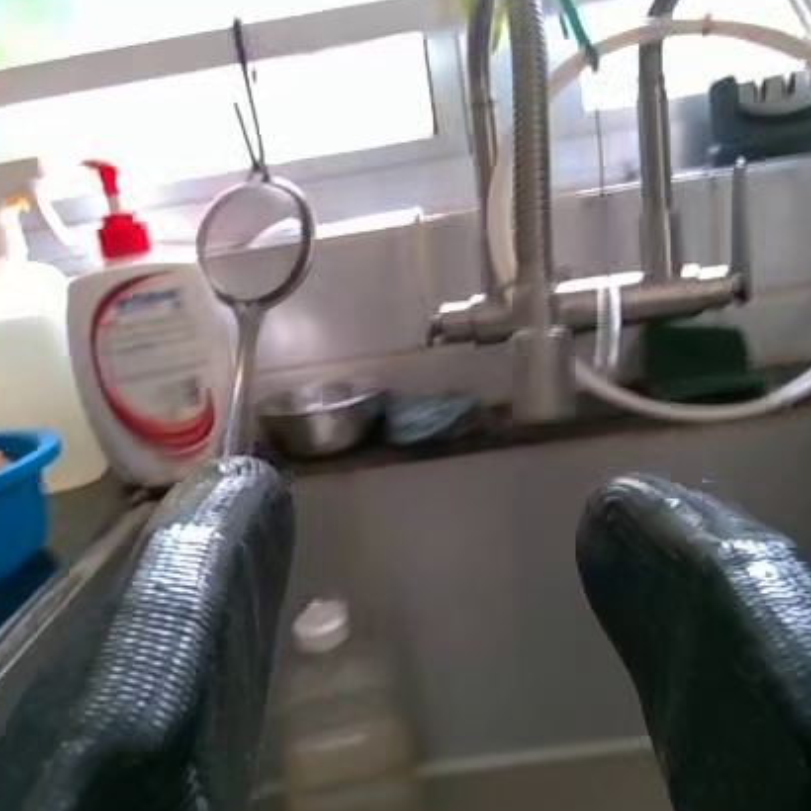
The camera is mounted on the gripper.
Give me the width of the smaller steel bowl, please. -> about 2.8 inches
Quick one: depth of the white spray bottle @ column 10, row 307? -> about 18.5 inches
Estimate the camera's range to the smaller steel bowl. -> about 18.5 inches
